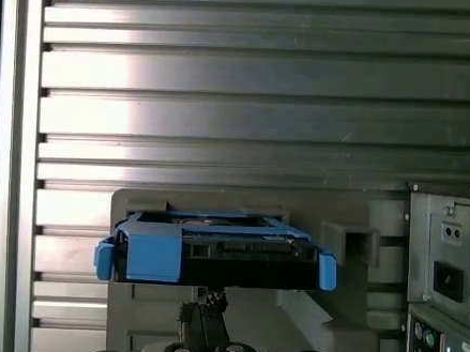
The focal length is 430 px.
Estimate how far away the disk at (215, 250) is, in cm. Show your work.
Physical size ≈ 11.3 cm
Edge pixels: (95, 246), (333, 255)
Size in the image = √((333 − 95)² + (255 − 246)²) = 238 px
Depth = focal length × physical size ÷ size in the image = 430 × 11.3 ÷ 238 = 20.4 cm
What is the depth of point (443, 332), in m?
0.299
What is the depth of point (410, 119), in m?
0.362
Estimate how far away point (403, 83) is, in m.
0.363
